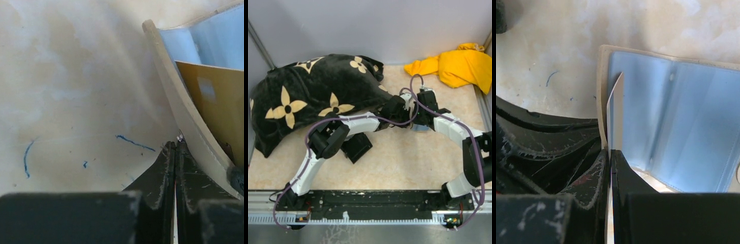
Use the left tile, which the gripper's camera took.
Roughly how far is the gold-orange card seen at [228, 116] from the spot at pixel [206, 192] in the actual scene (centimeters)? 2.9
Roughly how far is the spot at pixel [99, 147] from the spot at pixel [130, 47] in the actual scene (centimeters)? 5.8
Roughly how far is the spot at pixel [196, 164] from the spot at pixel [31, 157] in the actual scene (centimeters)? 8.2
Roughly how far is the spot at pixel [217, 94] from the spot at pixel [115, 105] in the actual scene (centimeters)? 6.7
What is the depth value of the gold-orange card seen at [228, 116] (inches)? 3.4
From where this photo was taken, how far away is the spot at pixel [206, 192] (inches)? 3.1
